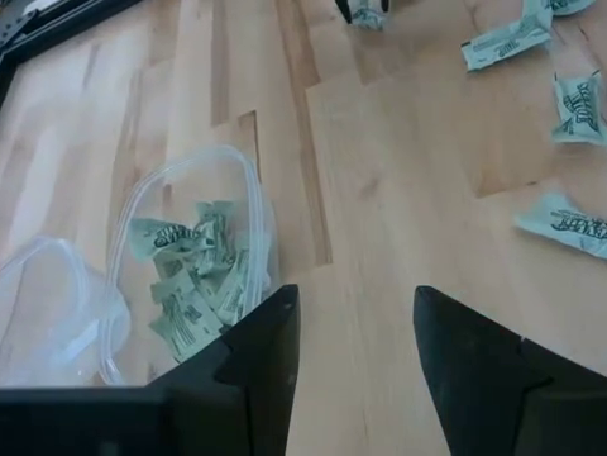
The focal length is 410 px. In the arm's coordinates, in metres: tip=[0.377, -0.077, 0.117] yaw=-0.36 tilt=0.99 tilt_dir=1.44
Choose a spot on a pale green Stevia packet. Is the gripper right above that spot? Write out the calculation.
Pale green Stevia packet: pixel (554, 221)
Where the gripper would land: (417, 394)
Offset right in the image ≈ 0.079 m
Offset up in the image ≈ 0.072 m
Image right, in the arm's axes = (cos(yaw), sin(yaw)) = (cos(-0.36), sin(-0.36)) = (0.936, -0.352)
Image up, in the arm's axes = (-sin(yaw), cos(yaw)) = (0.352, 0.936)
Move = offset right · image right + offset up · image up = 0.079 · (0.936, -0.352) + 0.072 · (0.352, 0.936) = (0.099, 0.040) m
Target = tip + move = (0.377, -0.077) + (0.099, 0.040) = (0.476, -0.037) m
Distance to move = √(0.099² + 0.040²) = 0.107 m
Lined up (within 0.02 m)? 0.107 ≥ 0.02, so no
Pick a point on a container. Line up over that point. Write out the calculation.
Container: pixel (211, 176)
Where the gripper would land: (417, 394)
Offset right in the image ≈ -0.134 m
Offset up in the image ≈ 0.166 m
Image right, in the arm's axes = (cos(yaw), sin(yaw)) = (cos(-0.36), sin(-0.36)) = (0.936, -0.352)
Image up, in the arm's axes = (-sin(yaw), cos(yaw)) = (0.352, 0.936)
Move = offset right · image right + offset up · image up = -0.134 · (0.936, -0.352) + 0.166 · (0.352, 0.936) = (-0.067, 0.203) m
Target = tip + move = (0.377, -0.077) + (-0.067, 0.203) = (0.310, 0.126) m
Distance to move = √((-0.067)² + 0.203²) = 0.214 m
Lined up already (within 0.02 m)? 0.214 ≥ 0.02, so no
